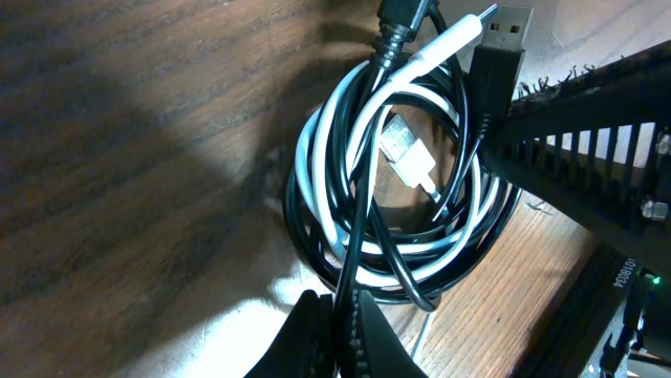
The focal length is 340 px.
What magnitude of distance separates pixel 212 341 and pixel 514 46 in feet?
0.416

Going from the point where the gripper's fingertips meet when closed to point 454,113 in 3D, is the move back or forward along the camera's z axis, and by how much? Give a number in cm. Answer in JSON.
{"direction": "forward", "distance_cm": 2.8}

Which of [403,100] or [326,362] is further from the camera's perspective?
[403,100]

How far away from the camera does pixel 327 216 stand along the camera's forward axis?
0.314 ft

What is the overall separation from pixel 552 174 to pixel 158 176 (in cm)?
11.9

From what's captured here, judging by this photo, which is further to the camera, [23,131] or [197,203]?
[197,203]

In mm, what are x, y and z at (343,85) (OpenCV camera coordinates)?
(2, -31, 100)

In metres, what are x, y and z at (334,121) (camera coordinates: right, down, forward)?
(-0.001, -0.020, 0.098)

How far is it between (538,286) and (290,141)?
195mm

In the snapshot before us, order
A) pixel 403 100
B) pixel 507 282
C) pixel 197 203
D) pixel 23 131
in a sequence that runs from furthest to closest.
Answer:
pixel 507 282
pixel 403 100
pixel 197 203
pixel 23 131

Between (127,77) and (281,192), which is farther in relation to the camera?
(281,192)

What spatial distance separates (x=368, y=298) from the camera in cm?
8.6

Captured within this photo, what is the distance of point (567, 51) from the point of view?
0.188 m

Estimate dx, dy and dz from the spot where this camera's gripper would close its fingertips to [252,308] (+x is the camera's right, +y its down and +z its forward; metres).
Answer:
(-0.025, 0.002, 0.007)

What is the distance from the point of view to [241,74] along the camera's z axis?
89 mm

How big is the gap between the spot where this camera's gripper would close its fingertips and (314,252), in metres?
0.019

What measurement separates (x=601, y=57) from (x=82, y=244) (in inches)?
11.07

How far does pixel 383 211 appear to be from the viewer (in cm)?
12.5

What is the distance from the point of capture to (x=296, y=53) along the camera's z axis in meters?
0.097

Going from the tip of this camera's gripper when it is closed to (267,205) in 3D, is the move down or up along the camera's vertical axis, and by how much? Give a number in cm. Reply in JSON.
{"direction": "up", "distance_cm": 2.9}

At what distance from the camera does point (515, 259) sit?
0.625 ft

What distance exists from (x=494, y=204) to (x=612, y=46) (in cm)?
17.8

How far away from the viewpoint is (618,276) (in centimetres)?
23.2

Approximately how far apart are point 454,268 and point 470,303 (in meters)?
0.054

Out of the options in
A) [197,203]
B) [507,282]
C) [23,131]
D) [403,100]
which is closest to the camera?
[23,131]

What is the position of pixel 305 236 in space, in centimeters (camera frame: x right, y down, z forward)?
(-1.0, 1.4, 10.3)

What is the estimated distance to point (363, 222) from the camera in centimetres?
9.3
